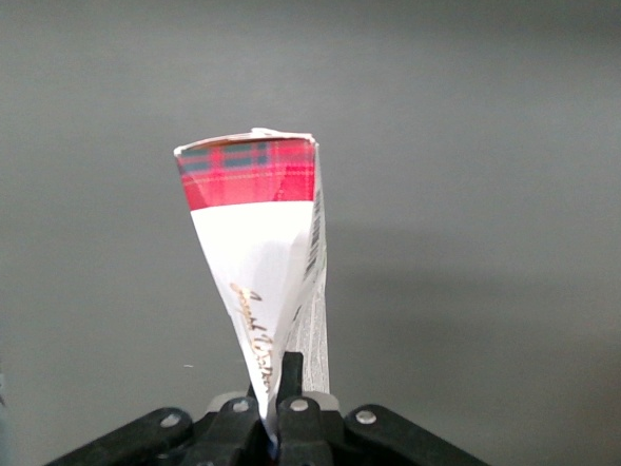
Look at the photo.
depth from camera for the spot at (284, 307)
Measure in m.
Approx. 0.124 meters
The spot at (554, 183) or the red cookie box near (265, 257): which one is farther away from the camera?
The spot at (554, 183)
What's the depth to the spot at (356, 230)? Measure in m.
Approx. 0.578 meters
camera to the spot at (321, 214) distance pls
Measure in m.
Approx. 0.147 meters
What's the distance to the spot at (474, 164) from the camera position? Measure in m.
Approx. 0.555 meters
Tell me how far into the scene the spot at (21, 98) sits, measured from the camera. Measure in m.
Approx. 0.572 meters
